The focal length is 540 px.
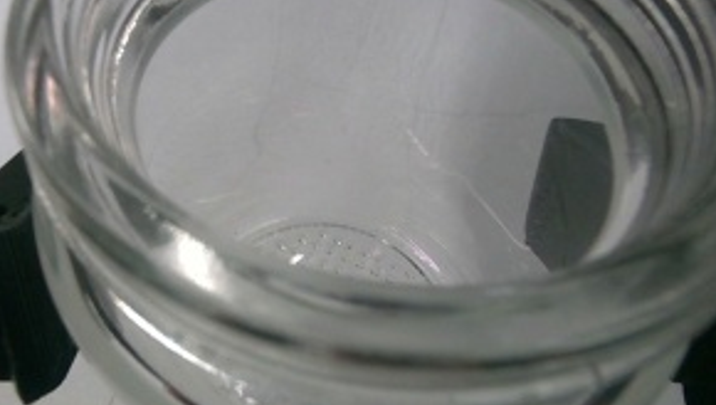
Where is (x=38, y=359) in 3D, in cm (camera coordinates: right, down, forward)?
(-4.9, 2.4, 7.7)

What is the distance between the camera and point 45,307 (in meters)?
0.075

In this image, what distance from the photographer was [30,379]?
0.078 meters

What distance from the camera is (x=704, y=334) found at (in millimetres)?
81

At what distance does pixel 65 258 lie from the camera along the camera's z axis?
0.074 m

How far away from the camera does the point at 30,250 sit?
73mm

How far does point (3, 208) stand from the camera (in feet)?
0.249

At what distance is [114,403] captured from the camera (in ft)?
0.588

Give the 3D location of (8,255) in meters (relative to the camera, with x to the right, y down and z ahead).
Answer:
(-0.050, 0.008, 0.071)

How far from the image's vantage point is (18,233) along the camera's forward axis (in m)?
0.072
